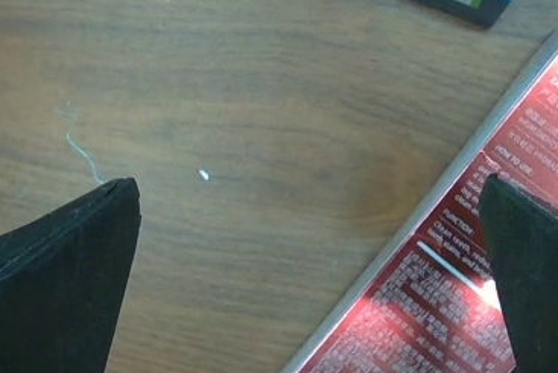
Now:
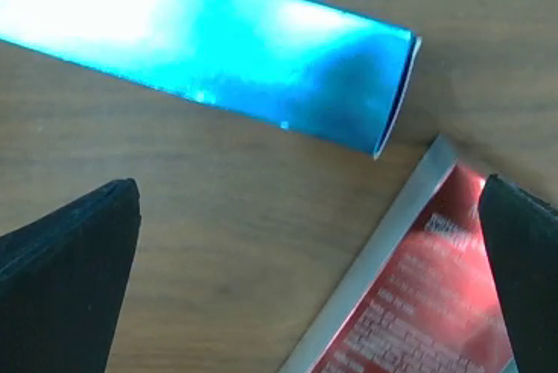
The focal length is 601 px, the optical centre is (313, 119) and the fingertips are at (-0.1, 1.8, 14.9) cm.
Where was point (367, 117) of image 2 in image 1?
out of view
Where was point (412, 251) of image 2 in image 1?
[534, 107]
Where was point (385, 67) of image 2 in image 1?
out of view
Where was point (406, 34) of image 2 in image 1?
out of view
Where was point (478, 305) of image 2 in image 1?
out of view
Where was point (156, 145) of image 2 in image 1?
[274, 22]
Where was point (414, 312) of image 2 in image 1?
[532, 172]
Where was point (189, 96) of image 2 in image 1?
out of view
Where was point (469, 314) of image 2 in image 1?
out of view
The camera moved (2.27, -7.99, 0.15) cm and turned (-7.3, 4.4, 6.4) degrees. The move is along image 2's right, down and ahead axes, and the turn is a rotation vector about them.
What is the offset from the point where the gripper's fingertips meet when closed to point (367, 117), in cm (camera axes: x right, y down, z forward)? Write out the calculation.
Same point in image 1: out of view, so can't triangulate
Depth by eye ~ 18.4 cm
Right of the camera = (x - centre x) * depth / focal length = (367 - 313) * 18.4 / 601 = 1.7 cm
Down from the camera = (y - centre y) * depth / focal length = (117 - 119) * 18.4 / 601 = -0.1 cm
From the fingertips = (right, down, depth) - fingertips = (1.7, -0.1, 18.4) - (-0.1, 1.8, 14.9) = (1.8, -1.9, 3.5) cm
Between the fingers? no
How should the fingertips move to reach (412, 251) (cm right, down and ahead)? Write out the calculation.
Same point in image 1: (534, 107)
Lens distortion: small
Corrected for the turn = (534, 107) rotated by (7.3, -4.4, -6.4) degrees = (479, 9)
Shift in y = 9 - 251 = -242 px
Pixels from centre = 9 - 119 = -110 px
Depth = (focal length * move down - pixels from centre * move ahead) / shift = (601 * (-7.99) - (-110) * 0.15) / (-242) = (-4801.99 - (-16.5)) / (-242) = -4785.49 / (-242) = 19.8 cm
Right of the camera = (x - centre x) * depth / focal length = (412 - 313) * 19.8 / 601 = 3.3 cm
Down from the camera = (y - centre y) * depth / focal length = (251 - 119) * 19.8 / 601 = 4.3 cm
From the fingertips = (right, down, depth) - fingertips = (3.3, 4.3, 19.8) - (-0.1, 1.8, 14.9) = (3.4, 2.5, 4.9) cm
Between the fingers? no
